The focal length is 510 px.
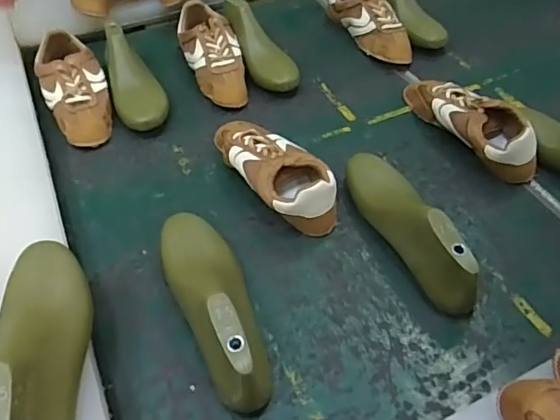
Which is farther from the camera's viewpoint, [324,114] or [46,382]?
[324,114]

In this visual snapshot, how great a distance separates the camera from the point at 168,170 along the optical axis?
28.95 inches

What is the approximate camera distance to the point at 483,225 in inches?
26.32

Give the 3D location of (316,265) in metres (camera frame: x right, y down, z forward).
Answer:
(0.046, 0.068, 0.632)

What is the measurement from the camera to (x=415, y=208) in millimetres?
570

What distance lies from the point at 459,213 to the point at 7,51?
77.3 cm

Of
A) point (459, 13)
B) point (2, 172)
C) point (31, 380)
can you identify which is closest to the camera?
point (31, 380)

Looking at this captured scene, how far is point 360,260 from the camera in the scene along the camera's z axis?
0.63 meters

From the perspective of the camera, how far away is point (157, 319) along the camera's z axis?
22.91 inches

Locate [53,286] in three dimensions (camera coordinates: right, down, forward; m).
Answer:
(-0.229, 0.077, 0.523)

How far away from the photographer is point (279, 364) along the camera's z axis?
1.806 ft

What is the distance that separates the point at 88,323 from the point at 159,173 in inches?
10.80

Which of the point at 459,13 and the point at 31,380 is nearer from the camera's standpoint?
the point at 31,380

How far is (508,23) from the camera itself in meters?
1.08

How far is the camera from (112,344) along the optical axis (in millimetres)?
571

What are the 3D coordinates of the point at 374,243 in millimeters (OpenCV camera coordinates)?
(119, 42, 645)

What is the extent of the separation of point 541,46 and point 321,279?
2.399ft

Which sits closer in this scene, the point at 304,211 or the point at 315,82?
the point at 304,211

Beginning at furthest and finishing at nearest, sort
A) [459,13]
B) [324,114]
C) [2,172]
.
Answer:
[459,13] > [324,114] > [2,172]

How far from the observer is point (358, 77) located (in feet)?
2.88

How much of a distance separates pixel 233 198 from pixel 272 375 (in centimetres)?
25.4

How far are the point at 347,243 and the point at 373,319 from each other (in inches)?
4.30

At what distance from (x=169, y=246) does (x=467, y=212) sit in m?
0.39
